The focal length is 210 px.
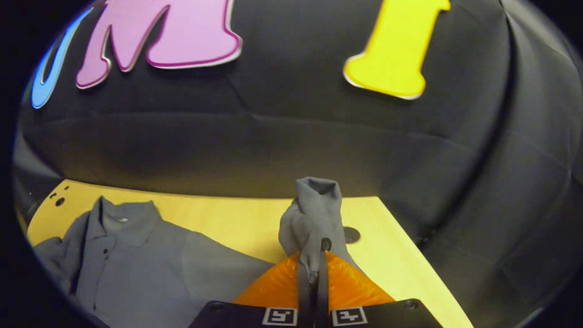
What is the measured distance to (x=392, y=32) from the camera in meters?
0.178

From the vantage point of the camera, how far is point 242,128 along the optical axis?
0.262m

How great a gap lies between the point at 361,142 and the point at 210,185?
26.6 cm

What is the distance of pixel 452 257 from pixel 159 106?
746mm

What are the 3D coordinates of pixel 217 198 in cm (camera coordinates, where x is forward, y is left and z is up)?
(36.2, 14.2, -7.4)

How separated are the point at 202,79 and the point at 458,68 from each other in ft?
1.231

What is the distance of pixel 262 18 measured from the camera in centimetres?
16.6

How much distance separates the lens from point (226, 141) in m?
0.274

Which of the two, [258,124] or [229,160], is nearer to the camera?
[258,124]

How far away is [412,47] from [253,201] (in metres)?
0.388

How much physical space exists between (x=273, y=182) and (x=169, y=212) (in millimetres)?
213

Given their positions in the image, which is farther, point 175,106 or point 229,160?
point 229,160

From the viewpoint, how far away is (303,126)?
26.8cm

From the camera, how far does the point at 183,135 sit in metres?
0.257

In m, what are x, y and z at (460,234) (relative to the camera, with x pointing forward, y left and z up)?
(0.373, -0.458, -0.222)

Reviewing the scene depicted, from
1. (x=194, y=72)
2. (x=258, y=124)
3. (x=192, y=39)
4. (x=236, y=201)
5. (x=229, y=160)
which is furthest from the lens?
(x=236, y=201)

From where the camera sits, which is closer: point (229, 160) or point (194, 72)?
point (194, 72)

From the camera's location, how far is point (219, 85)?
217mm

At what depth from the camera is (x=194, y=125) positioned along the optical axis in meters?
0.250

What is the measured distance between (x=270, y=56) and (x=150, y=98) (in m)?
0.171

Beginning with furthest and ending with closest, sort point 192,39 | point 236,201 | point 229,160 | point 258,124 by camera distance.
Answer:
point 236,201 > point 229,160 > point 258,124 > point 192,39

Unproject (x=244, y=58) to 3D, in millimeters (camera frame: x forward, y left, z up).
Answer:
(198, 56, 137)

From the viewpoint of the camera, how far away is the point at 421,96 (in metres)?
0.242
